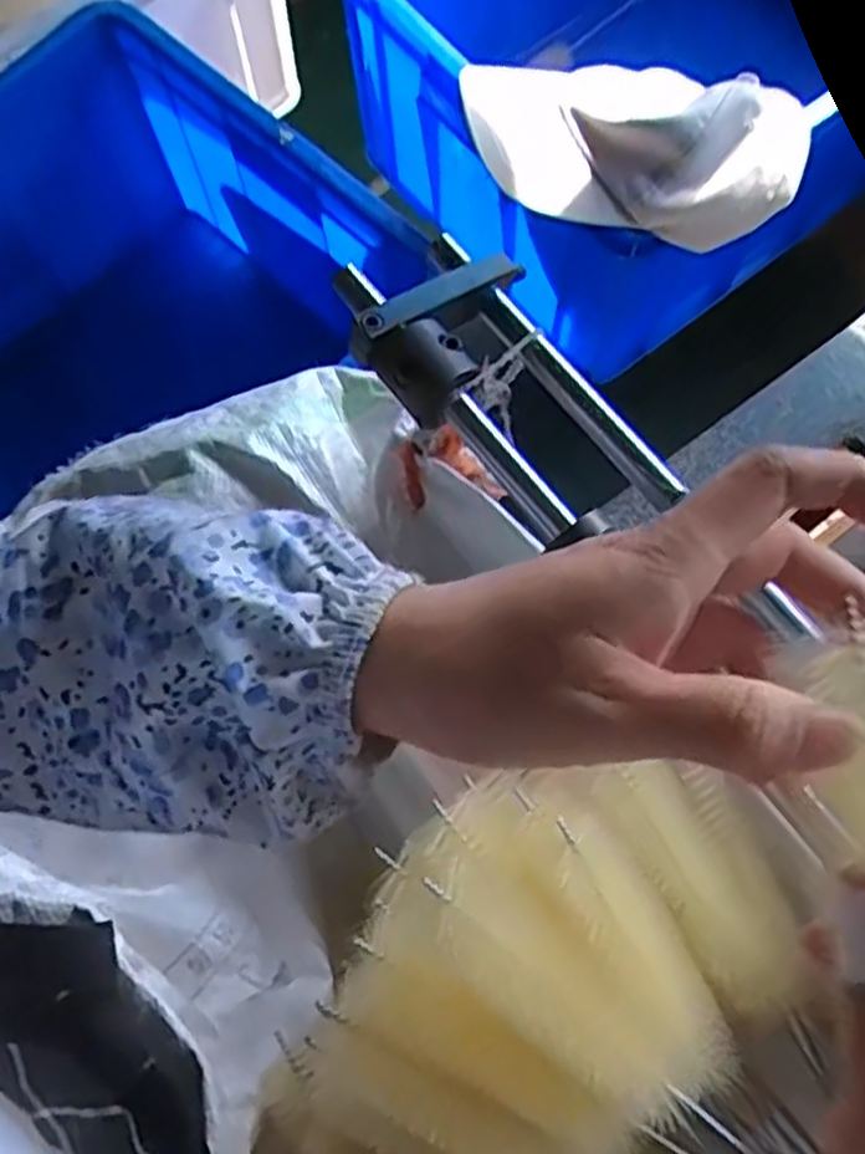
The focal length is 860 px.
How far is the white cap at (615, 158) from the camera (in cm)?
67.5
